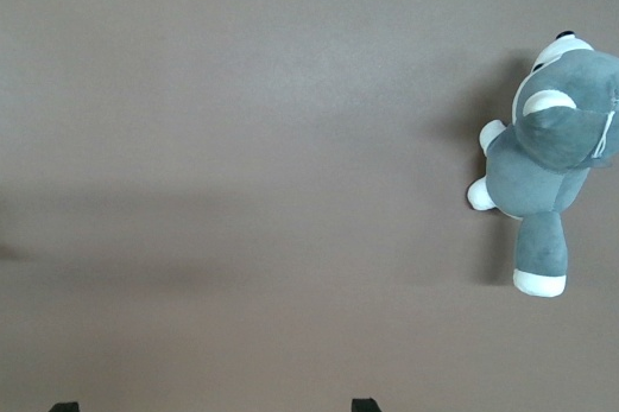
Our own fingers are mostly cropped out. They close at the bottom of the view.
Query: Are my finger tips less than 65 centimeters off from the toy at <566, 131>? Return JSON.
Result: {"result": true}
